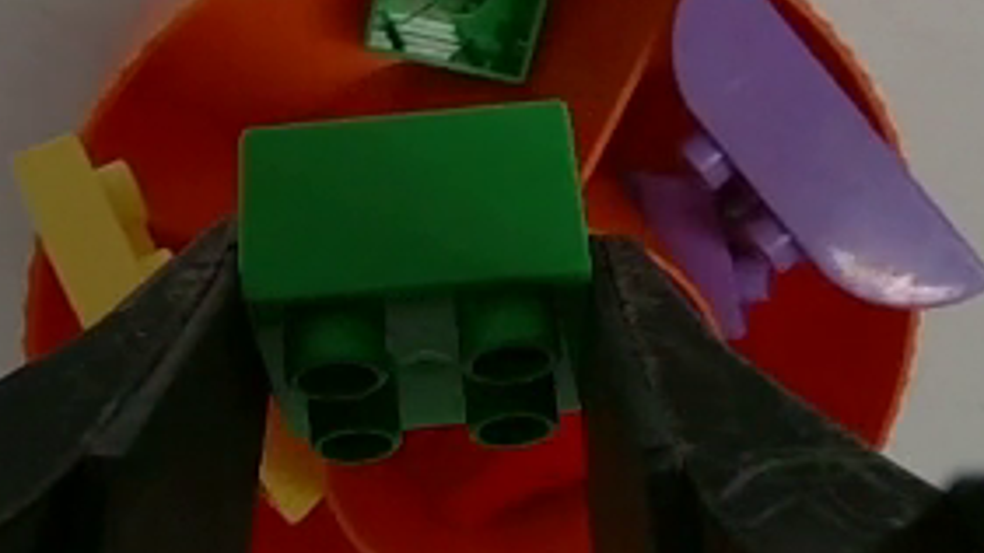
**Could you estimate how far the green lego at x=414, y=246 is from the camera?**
The green lego at x=414, y=246 sits about 124 millimeters away.

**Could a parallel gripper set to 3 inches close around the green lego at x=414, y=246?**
Yes.

